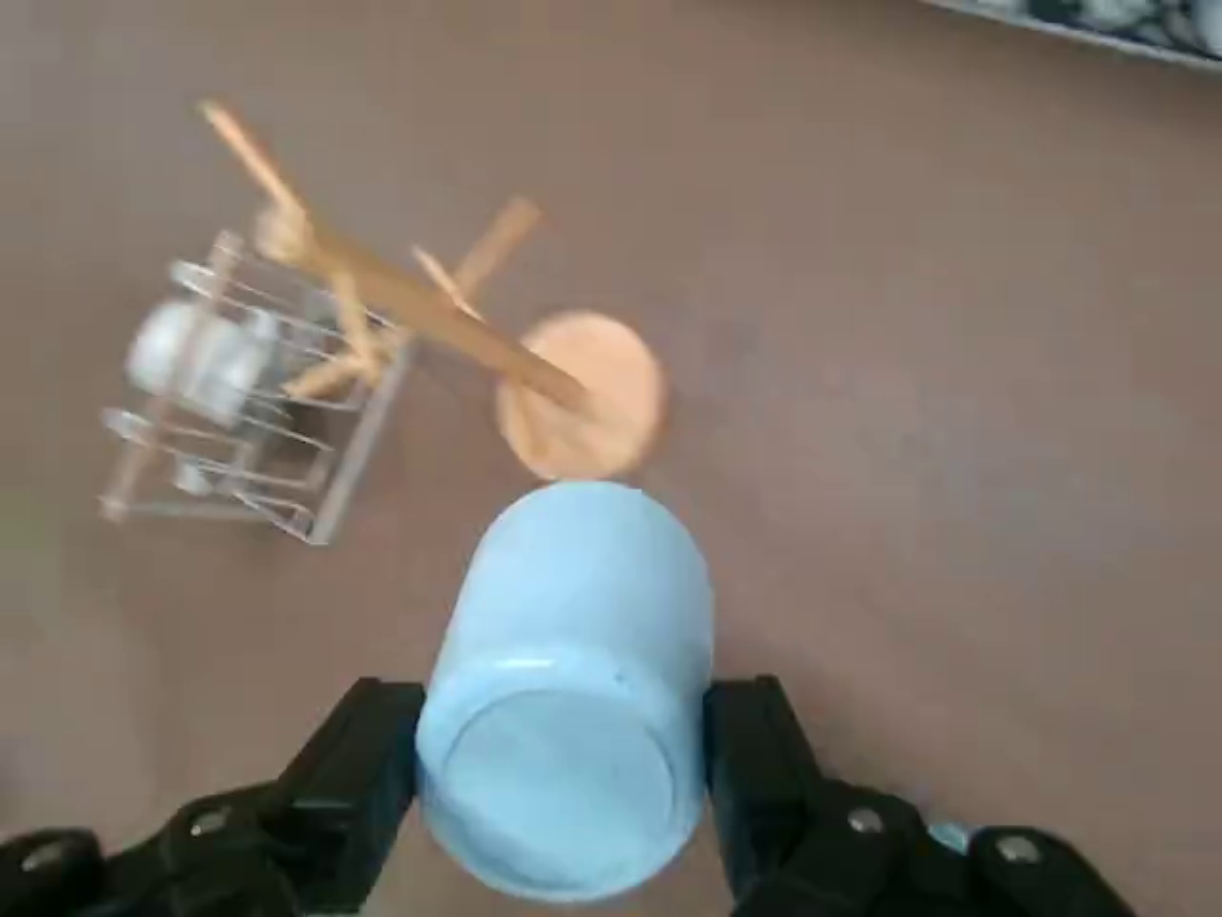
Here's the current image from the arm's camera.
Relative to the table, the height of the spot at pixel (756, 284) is 0.000 m.
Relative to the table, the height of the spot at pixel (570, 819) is 0.465 m.
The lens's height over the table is 0.586 m.
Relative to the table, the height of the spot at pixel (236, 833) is 0.511 m.
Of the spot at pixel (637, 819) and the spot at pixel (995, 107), the spot at pixel (995, 107) is lower.
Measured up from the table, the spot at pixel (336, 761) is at 0.492 m.
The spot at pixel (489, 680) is 0.479 m above the table.
